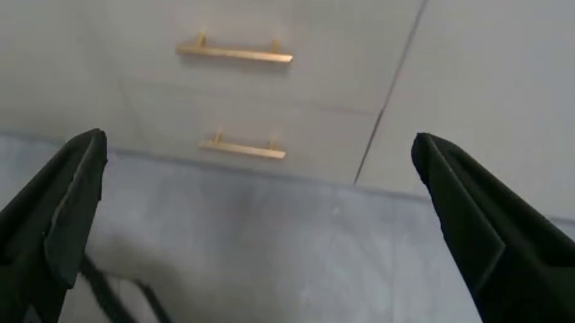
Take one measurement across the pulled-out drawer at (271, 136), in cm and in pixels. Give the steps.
Actual size ≈ 41.8 cm
Endpoints: (137, 118), (364, 149)
Size in the image = √((364 − 137)² + (149 − 118)²) = 229 px
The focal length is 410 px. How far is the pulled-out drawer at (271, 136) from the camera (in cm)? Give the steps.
Depth = focal length × actual size ÷ size in the image = 410 × 41.8 ÷ 229 = 74.8 cm
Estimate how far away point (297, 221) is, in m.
0.81
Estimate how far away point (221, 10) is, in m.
0.50
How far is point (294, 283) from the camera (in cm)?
74.5
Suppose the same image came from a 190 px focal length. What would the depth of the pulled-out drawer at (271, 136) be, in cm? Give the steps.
Depth = focal length × actual size ÷ size in the image = 190 × 41.8 ÷ 229 = 34.7 cm
